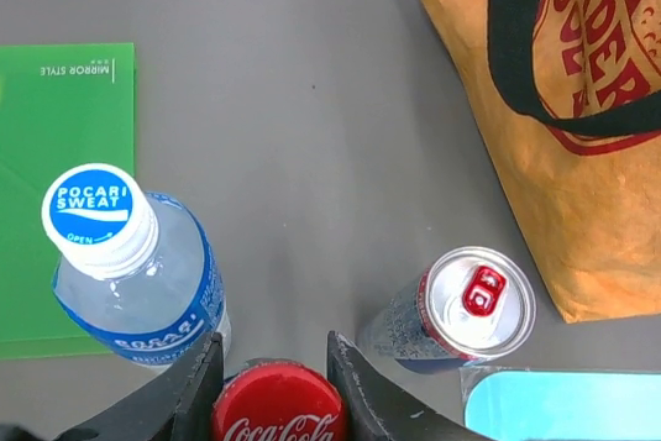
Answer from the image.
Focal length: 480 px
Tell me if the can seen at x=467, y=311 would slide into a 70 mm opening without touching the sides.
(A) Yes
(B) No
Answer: A
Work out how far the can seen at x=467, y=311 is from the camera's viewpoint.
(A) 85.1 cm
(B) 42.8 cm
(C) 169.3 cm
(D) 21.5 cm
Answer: D
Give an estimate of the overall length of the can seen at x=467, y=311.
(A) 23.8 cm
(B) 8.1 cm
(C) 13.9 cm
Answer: B
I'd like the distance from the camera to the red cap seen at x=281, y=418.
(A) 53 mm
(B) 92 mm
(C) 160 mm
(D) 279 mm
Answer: B
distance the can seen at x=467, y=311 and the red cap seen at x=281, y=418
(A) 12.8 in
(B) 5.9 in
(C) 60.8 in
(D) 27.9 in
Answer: B
